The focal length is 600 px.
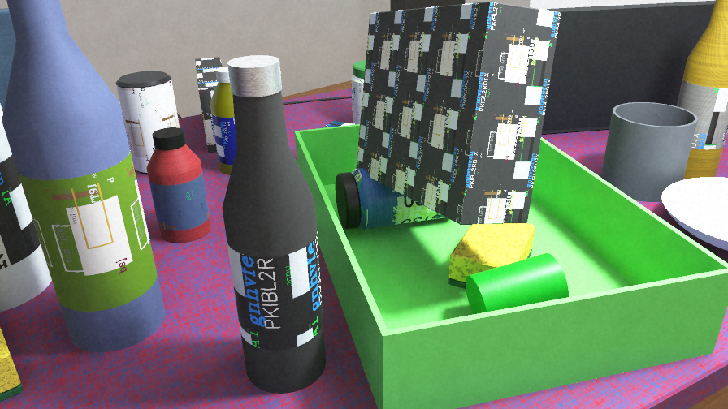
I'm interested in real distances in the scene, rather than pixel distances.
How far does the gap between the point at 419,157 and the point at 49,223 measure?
0.287m

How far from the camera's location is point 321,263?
0.578 meters

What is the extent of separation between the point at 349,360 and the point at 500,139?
20.2 cm

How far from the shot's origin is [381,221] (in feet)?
1.993

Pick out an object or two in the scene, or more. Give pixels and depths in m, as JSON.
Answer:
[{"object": "can", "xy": [145, 111], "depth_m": 0.732}, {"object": "cylinder", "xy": [517, 284], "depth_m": 0.459}, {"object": "mug", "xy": [647, 148], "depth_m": 0.651}, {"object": "sponge", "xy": [489, 249], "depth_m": 0.526}]

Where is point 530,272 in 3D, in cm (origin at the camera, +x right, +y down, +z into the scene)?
(13.0, 5.3, 46.4)

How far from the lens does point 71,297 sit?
44.8 cm

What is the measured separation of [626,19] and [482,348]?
1.793 ft

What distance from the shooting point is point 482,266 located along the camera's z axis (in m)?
0.510

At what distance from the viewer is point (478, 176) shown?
44.4cm

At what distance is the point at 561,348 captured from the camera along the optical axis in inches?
16.10

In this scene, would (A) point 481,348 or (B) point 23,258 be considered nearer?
(A) point 481,348

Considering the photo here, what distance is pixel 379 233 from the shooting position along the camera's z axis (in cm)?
62.1

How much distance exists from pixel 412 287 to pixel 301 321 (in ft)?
0.509

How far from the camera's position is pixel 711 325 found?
1.435ft

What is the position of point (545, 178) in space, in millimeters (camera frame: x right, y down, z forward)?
(199, -28, 652)

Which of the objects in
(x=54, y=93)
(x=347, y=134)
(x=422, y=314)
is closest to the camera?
(x=54, y=93)

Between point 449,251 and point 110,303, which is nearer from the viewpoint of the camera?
point 110,303
